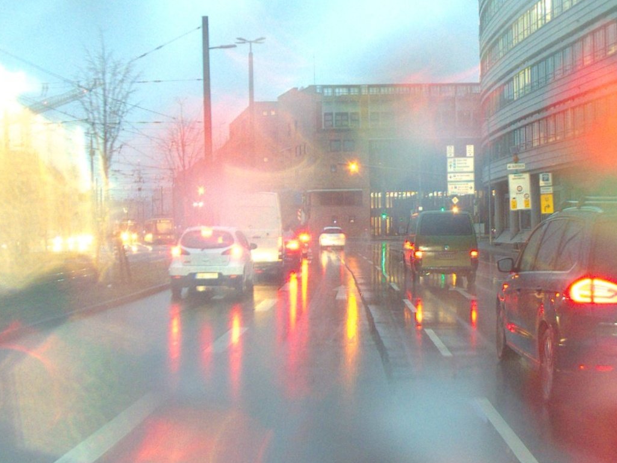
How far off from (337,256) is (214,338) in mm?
43868

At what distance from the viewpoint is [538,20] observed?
3665cm

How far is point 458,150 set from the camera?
78.6 metres

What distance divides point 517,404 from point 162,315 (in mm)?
15504

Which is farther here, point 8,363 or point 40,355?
point 40,355

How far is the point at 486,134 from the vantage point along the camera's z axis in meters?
78.1

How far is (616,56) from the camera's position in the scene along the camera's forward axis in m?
44.6

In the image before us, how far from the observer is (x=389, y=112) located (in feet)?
259

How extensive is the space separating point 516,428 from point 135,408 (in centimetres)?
329

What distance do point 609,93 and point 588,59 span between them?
9.23m

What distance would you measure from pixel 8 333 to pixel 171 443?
7.06 metres

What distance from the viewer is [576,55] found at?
36438mm

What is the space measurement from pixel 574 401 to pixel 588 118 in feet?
101

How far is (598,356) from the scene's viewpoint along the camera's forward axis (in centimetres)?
731

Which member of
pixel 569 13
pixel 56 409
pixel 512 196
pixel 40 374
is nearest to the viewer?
pixel 56 409

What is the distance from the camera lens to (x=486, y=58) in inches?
3045

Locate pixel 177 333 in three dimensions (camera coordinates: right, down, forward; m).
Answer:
(-2.92, 2.18, 22.12)

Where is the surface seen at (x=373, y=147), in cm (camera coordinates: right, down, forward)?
(531, -651, 7919)

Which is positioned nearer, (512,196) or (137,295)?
(137,295)

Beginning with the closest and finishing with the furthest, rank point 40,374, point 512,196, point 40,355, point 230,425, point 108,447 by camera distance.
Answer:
point 108,447 → point 230,425 → point 40,374 → point 40,355 → point 512,196

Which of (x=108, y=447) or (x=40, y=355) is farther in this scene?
(x=40, y=355)

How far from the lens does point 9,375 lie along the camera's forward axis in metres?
10.4

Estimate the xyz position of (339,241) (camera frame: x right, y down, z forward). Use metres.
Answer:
(2.12, 0.62, 65.76)
